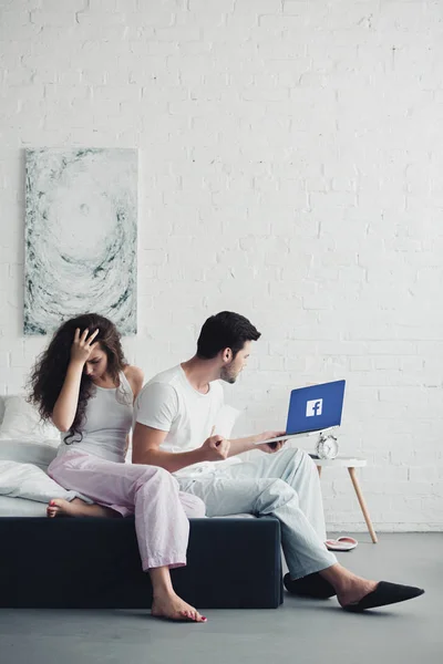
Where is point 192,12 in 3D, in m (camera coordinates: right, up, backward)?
(-0.17, 1.87, -5.41)

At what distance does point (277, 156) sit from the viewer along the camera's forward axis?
539cm

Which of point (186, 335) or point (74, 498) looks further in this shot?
point (186, 335)

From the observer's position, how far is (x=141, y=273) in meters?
5.32

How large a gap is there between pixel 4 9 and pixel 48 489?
3.38m

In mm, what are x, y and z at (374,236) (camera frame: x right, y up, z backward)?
(899, 562, -5410)

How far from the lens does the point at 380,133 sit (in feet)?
17.8

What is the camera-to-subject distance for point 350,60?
215 inches

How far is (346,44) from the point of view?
545 centimetres

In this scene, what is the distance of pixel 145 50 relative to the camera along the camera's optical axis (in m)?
5.39

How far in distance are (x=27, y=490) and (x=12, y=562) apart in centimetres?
24

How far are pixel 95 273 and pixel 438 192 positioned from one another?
2060mm

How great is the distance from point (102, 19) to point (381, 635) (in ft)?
13.1

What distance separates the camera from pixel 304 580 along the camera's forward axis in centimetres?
327

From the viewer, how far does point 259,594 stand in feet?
9.98

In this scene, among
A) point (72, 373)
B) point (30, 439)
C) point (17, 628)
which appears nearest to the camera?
point (17, 628)

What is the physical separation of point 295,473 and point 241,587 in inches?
21.1

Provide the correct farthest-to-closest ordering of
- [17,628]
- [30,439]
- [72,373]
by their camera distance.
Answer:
[30,439]
[72,373]
[17,628]

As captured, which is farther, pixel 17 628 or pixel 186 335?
pixel 186 335

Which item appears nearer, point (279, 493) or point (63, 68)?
point (279, 493)

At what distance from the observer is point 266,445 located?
3492mm

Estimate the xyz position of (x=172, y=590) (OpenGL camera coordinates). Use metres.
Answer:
(-0.15, -0.81, -2.88)

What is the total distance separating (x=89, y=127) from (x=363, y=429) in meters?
2.36
